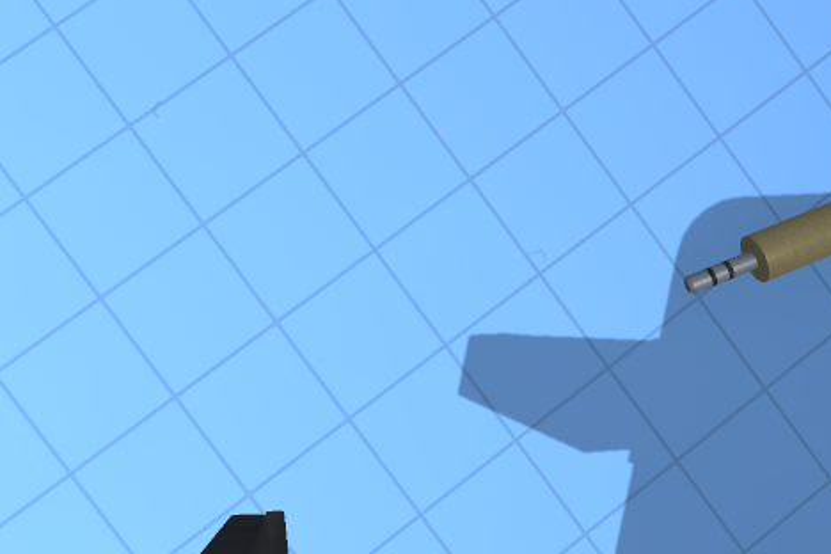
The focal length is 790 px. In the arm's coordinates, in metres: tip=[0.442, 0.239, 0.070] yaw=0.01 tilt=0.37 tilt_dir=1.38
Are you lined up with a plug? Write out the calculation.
Plug: at (798, 242)
Spot straight below the gripper: (557, 432)
Error right in the picture ≈ 0.043 m
Error up in the picture ≈ 0.035 m
Picture right, in the arm's axes = (cos(yaw), sin(yaw)) = (cos(0.01), sin(0.01)) = (1.000, 0.010)
Picture up, in the arm's axes = (-sin(yaw), cos(yaw)) = (-0.010, 1.000)
Move = error right × picture right + error up × picture up = 0.043 × (1.000, 0.010) + 0.035 × (-0.010, 1.000) = (0.043, 0.035) m
New position = tip + move = (0.442, 0.239) + (0.043, 0.035) = (0.485, 0.274) m
Distance to move = √(0.043² + 0.035²) = 0.055 m
Lined up (within 0.02 m)? 0.055 ≥ 0.02, so no
